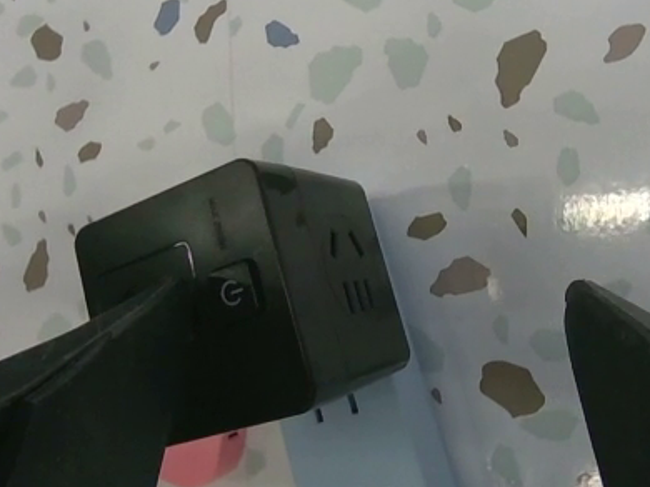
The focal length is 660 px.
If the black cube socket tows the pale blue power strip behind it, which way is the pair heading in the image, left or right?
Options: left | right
left
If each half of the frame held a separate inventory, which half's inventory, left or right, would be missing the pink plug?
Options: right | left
right
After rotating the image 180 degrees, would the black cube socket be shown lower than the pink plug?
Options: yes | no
yes
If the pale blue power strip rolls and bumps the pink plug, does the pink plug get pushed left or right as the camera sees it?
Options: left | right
left
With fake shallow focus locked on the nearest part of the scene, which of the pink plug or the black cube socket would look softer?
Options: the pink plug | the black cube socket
the pink plug
